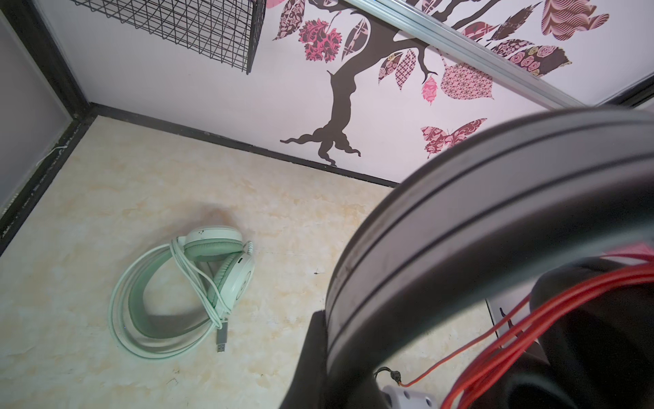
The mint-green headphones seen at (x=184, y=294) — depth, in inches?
17.0 inches.
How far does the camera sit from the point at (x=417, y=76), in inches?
20.8 inches.
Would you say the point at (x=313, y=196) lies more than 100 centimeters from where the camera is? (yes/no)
No.
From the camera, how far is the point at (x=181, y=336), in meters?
0.404 meters.
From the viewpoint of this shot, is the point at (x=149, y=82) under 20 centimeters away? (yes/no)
No.
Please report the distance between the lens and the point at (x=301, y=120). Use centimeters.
61.8 centimeters.
